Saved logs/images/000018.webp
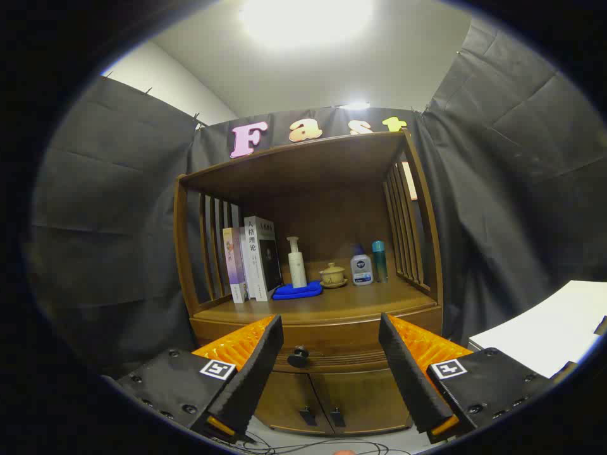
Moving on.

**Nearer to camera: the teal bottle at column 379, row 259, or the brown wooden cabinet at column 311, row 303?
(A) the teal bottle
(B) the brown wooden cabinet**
B

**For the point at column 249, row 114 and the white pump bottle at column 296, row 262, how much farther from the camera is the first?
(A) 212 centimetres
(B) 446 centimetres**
A

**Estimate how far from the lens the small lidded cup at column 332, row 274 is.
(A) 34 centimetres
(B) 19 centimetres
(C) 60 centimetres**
C

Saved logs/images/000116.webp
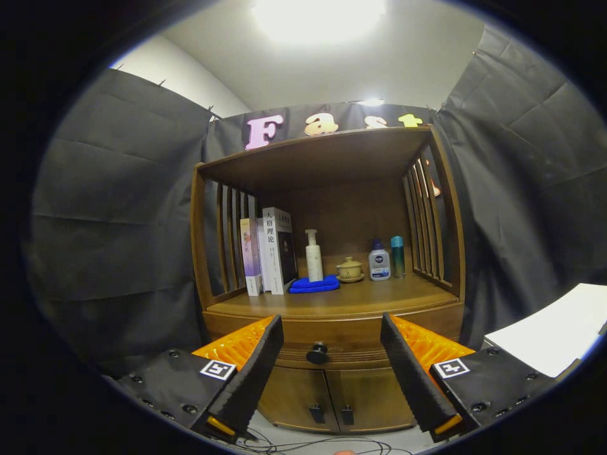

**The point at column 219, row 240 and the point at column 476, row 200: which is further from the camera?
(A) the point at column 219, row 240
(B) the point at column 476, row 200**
B

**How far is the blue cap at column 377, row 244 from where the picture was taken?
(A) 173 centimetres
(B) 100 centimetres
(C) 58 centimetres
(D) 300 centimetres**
C

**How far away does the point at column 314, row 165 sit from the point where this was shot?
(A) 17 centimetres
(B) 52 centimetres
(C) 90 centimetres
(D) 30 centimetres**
B

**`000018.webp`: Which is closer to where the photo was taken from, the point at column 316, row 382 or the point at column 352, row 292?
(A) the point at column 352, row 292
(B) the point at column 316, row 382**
B

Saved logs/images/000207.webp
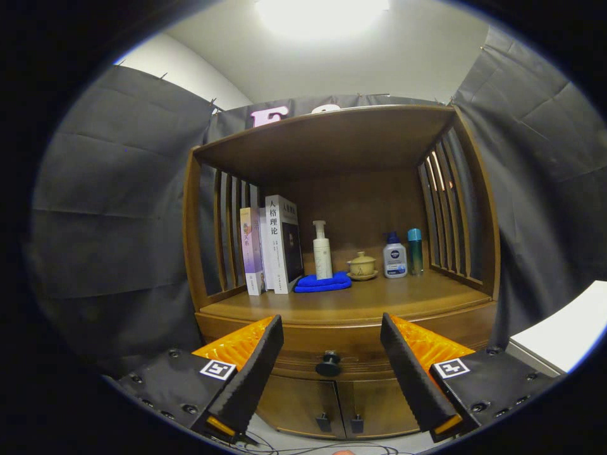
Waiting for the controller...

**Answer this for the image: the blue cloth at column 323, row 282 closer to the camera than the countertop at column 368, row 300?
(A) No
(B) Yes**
A

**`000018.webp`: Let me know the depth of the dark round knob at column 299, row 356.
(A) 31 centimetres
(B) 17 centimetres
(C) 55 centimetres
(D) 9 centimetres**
A

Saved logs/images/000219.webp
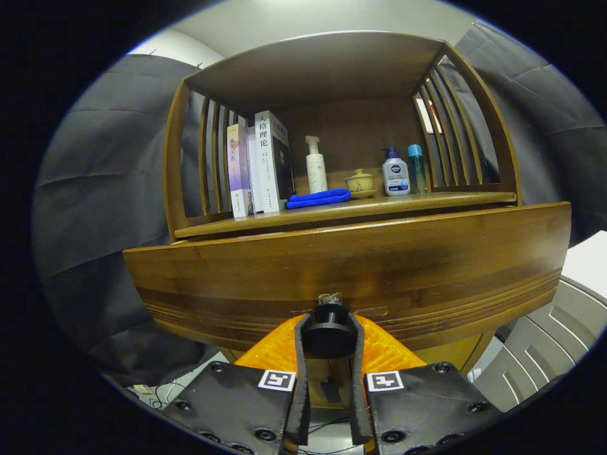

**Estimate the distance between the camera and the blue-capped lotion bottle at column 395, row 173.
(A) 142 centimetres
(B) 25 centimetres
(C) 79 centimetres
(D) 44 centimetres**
D

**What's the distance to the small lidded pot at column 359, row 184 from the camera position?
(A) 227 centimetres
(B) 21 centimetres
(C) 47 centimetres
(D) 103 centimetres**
C

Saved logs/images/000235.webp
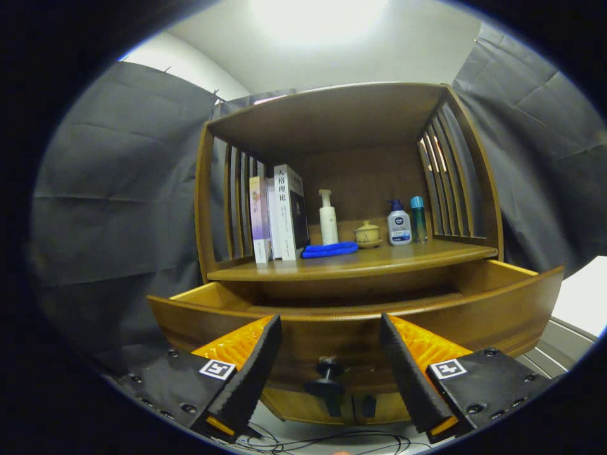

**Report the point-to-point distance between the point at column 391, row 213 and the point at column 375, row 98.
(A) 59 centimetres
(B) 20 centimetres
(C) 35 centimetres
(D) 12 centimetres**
C

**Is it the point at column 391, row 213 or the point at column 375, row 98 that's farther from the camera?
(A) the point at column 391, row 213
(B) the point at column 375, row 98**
A

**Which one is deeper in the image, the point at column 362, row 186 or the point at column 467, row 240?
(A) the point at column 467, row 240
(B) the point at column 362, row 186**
B

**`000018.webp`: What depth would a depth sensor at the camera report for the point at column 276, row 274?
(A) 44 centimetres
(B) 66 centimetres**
B

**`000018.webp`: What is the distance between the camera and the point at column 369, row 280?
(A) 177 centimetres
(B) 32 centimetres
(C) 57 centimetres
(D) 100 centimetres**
C

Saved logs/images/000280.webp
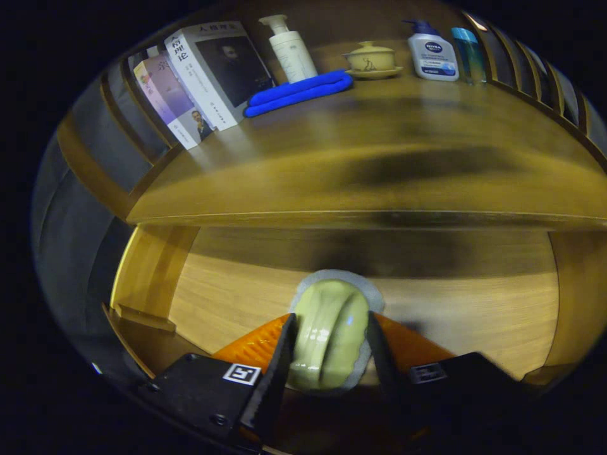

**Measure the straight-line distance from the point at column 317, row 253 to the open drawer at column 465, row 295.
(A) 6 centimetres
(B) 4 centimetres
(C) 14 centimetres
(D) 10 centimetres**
C

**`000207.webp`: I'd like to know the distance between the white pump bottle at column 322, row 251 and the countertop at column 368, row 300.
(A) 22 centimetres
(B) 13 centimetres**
A

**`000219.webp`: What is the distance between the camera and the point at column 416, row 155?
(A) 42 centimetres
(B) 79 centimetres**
A

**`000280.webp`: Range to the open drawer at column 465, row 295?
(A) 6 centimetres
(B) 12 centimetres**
B

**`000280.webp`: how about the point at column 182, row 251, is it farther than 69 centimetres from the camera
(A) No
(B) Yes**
A

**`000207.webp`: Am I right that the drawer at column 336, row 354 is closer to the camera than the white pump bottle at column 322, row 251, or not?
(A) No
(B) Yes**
B

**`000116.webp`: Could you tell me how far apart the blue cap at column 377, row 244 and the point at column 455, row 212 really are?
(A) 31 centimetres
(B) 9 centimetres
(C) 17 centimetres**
A

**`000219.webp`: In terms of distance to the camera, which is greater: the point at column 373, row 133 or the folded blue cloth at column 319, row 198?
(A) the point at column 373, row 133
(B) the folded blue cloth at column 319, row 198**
A

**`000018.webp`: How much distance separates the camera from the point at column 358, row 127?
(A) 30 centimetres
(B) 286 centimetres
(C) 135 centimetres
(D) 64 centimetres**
C

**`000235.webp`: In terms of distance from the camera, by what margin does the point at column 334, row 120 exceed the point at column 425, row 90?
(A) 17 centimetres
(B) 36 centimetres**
A

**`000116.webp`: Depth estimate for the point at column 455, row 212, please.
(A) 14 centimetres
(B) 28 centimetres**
B

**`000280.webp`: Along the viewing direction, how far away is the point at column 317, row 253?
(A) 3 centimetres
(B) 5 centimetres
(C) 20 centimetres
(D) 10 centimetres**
C

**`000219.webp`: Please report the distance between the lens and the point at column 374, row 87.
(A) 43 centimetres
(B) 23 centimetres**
A

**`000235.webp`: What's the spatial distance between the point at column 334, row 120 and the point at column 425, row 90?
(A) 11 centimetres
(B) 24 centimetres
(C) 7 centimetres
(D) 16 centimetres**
B

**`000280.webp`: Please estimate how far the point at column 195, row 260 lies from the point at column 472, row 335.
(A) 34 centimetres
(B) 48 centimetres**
A

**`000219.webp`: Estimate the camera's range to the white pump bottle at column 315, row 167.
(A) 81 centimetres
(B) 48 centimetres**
B

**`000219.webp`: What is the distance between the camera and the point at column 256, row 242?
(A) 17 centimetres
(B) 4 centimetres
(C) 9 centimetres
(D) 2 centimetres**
A

